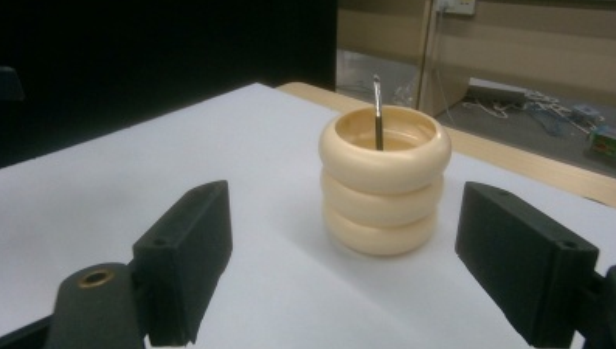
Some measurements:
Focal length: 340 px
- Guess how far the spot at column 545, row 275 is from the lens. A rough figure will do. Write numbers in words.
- sixty-seven millimetres
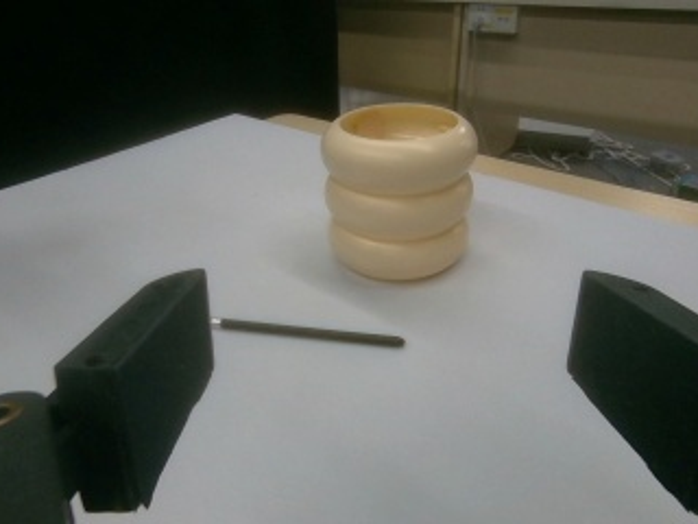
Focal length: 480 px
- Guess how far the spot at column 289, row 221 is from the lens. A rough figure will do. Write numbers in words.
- four hundred fourteen millimetres
